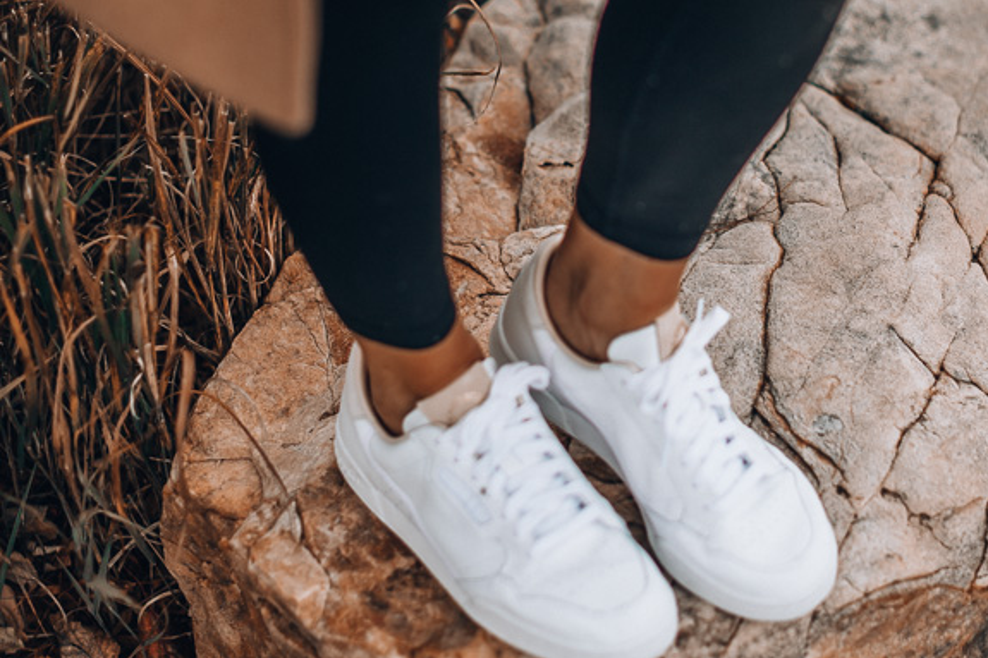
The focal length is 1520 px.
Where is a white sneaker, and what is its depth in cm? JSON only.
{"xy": [683, 456], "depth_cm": 75.8}
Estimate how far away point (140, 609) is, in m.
0.937
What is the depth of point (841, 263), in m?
0.959
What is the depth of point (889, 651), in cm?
83.2
